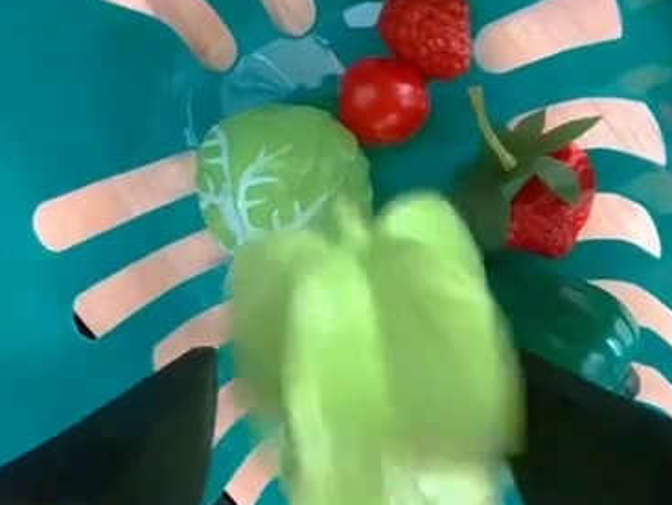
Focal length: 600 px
A pointer held at the dark green pepper at <584, 336> should indicate the small red tomato at <385, 100>. Which way in the image does it aim horizontally, left or right?
left
Starting your eye at the lime-green cabbage ball in the image and moving it to the small red tomato at <385, 100>, does your gaze move right or left?
right
Would turning the camera right reduce the error in centring the dark green pepper at <584, 336>?
yes
